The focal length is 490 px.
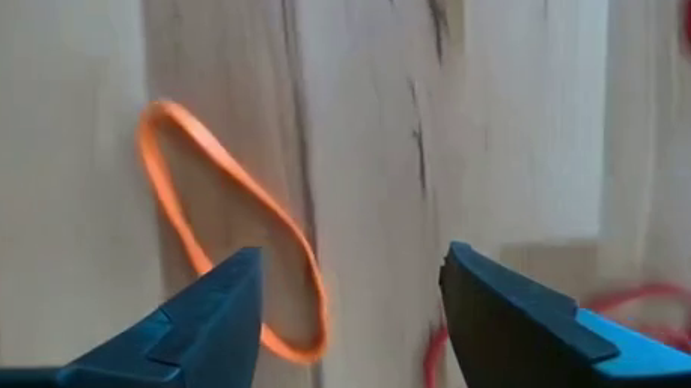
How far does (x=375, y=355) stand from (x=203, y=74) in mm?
95

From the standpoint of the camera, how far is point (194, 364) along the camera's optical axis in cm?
6.0

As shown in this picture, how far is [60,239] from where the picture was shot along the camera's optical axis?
0.126 m

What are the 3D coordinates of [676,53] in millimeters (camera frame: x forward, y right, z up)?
(152, 99, 42)

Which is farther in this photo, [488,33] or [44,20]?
[488,33]

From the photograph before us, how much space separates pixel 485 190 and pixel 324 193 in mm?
48

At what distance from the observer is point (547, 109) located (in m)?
0.147

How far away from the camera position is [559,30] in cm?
14.4

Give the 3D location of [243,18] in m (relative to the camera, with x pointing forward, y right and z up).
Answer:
(0.127, -0.027, 0.047)

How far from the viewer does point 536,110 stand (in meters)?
0.146

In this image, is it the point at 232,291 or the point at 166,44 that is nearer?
the point at 232,291

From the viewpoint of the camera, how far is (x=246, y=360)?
0.288 feet

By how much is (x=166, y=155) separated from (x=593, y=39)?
12.7cm

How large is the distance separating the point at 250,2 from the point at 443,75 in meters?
0.057

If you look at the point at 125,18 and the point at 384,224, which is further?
the point at 384,224

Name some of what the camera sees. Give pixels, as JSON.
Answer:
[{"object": "orange rubber band", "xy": [228, 227]}]

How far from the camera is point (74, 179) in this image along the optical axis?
12.5cm

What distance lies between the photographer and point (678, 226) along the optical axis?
0.525 ft
